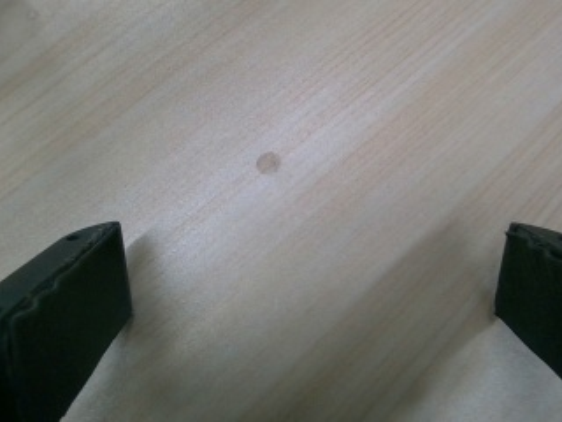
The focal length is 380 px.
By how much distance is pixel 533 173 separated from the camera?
10.9cm

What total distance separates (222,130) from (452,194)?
66 millimetres

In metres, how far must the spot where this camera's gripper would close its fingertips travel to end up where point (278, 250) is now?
0.016

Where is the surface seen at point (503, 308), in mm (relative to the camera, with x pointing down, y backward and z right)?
(23, -91, 53)

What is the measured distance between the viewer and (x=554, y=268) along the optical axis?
0.233ft

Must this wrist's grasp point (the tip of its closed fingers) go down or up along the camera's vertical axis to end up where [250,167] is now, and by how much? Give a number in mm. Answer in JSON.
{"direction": "up", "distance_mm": 19}

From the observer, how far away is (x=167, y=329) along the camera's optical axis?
0.307 ft

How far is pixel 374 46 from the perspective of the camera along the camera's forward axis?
0.116m

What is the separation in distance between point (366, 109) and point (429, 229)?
38mm

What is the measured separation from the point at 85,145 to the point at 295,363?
0.081 m

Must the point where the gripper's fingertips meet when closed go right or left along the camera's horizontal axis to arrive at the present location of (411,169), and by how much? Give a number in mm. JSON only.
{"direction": "right", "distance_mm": 29}

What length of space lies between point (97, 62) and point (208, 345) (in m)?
0.086

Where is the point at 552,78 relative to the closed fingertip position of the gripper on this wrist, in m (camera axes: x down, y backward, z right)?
(-0.048, -0.003, 0.075)

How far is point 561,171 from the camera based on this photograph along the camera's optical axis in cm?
10.9

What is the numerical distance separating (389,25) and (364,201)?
0.057 meters

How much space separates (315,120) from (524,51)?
0.070m

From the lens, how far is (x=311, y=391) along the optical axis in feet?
0.302

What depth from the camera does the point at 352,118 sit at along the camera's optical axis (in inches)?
4.32

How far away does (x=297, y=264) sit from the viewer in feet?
0.325

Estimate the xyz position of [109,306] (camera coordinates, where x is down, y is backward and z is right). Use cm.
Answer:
(1.9, -7.6, -3.5)

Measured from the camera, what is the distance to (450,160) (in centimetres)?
10.8

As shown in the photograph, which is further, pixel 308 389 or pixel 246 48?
pixel 246 48

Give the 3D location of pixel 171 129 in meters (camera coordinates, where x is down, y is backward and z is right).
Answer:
(-0.023, -0.106, -0.031)
